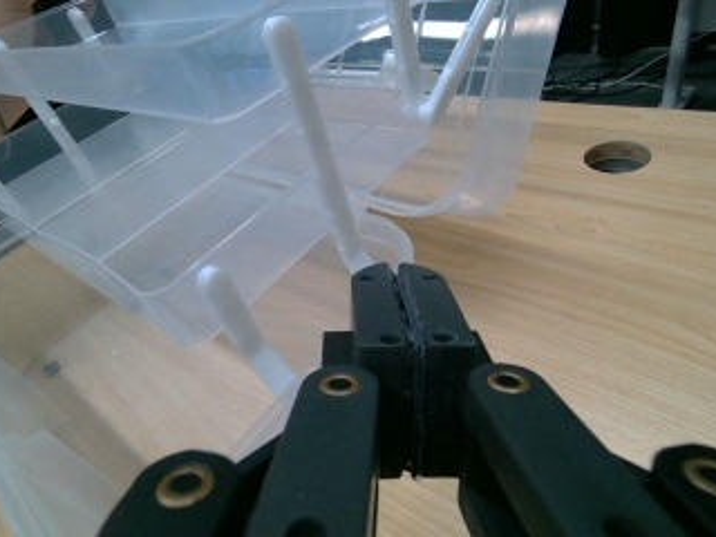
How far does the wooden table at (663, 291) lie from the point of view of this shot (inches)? about 11.6 in
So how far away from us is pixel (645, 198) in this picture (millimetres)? about 357 mm
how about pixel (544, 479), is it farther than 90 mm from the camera no
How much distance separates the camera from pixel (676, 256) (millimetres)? about 312 mm
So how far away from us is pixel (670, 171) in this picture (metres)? about 0.373 m
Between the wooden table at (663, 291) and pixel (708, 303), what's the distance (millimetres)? about 23 mm
